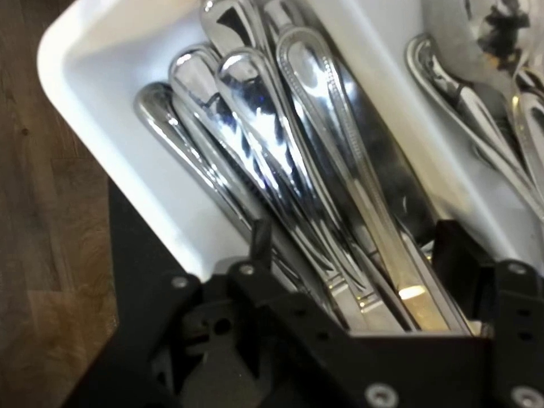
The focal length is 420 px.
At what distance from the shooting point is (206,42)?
16.6 cm

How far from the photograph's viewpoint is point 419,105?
15.2cm

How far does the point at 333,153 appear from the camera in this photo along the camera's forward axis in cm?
16.6

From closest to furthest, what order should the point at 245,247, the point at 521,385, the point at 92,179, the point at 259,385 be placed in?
the point at 521,385 → the point at 259,385 → the point at 245,247 → the point at 92,179

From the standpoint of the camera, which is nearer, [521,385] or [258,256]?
[521,385]

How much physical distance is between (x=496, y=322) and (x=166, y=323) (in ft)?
0.244

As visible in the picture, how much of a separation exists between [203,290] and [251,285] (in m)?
0.016

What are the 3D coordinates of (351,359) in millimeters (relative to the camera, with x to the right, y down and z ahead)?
(15, 29, 77)

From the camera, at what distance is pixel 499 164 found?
6.36 inches

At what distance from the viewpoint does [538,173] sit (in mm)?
160

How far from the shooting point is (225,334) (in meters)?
0.118

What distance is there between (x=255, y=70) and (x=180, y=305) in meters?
0.095

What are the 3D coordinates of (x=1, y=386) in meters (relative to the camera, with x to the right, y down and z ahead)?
(-0.894, 0.607, 1.400)

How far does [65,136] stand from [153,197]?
1.057 m

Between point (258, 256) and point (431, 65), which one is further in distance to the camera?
point (431, 65)

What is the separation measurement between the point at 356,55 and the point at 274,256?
3.49 inches

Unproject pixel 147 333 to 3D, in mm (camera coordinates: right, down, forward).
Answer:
(-28, 29, 94)

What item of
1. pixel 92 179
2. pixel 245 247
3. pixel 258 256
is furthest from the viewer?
pixel 92 179

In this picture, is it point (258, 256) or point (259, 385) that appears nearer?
point (259, 385)

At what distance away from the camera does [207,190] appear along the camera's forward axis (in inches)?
6.98

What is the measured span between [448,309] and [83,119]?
16.6 cm

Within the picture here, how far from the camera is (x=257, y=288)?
4.35 inches

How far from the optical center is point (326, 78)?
157 millimetres
